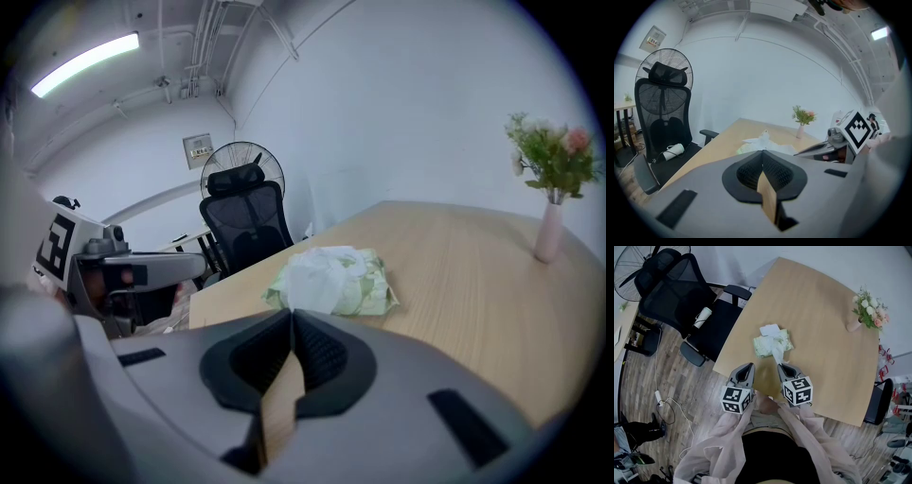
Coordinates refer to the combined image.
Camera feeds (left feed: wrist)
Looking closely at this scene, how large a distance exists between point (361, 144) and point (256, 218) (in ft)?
2.607

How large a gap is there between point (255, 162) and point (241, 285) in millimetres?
1094

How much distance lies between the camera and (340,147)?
2.750 feet

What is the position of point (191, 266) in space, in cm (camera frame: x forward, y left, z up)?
(12.7, 10.8, -2.5)

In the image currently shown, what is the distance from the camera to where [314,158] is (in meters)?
1.058

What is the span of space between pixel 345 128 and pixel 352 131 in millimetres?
54

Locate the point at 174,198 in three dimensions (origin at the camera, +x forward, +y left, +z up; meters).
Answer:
(1.785, 1.899, 0.670)

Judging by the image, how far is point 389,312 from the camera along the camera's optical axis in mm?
163

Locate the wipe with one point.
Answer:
[316,274]

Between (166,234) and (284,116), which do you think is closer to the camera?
(284,116)

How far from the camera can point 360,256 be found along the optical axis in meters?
0.199

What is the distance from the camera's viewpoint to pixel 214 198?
77.6 cm

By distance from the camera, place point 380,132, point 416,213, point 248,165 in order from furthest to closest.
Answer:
1. point 248,165
2. point 380,132
3. point 416,213

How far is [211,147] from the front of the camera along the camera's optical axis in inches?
74.75

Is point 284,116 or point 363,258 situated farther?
point 284,116

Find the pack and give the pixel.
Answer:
[365,287]

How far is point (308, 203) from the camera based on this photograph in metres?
1.347

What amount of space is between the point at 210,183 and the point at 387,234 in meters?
0.901

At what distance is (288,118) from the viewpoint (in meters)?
1.067
